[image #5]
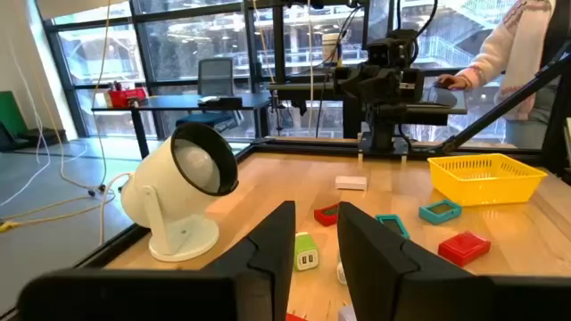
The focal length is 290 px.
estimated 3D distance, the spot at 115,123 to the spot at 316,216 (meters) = 4.2
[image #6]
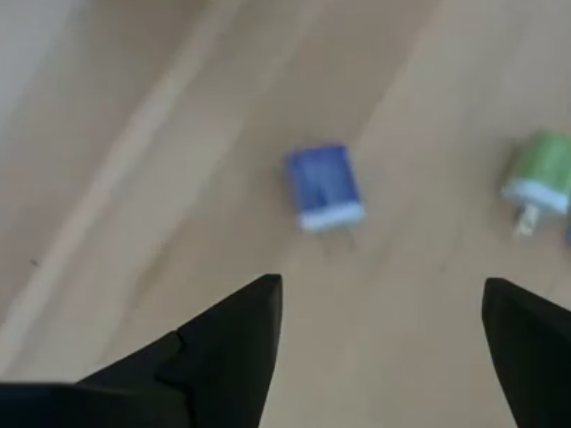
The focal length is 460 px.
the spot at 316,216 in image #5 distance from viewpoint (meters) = 0.5
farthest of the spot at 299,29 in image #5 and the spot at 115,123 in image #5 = spot at 115,123 in image #5
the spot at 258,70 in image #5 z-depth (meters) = 3.3
